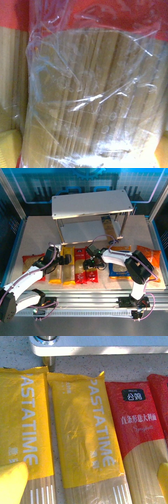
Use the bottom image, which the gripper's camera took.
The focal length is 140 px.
The planar move that aligns the end effector with the metal leg seen at 48,360 is 6.3 cm left and 6.0 cm up.
From the hand's current position, the red box seen at 139,430 is to the right.
Along where the gripper points, the separation between its tips and the metal leg seen at 48,360 is 14.0 cm.
